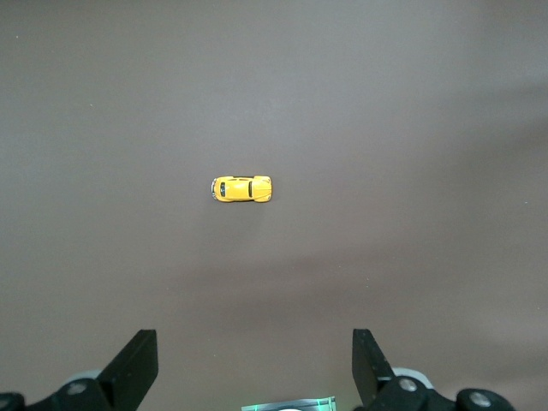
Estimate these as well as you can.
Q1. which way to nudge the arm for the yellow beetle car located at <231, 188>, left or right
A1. Left

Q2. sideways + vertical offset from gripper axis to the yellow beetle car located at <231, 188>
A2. Left by 7.1 cm; up by 6.1 cm

